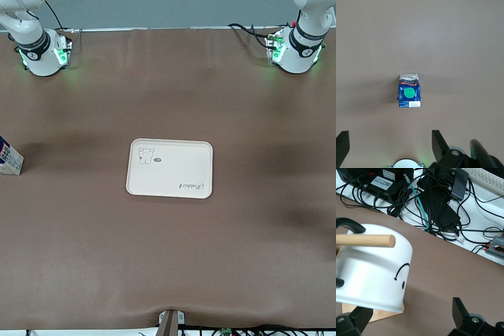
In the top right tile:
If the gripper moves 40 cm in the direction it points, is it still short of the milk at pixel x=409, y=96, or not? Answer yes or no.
no
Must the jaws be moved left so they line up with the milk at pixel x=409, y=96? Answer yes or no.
no
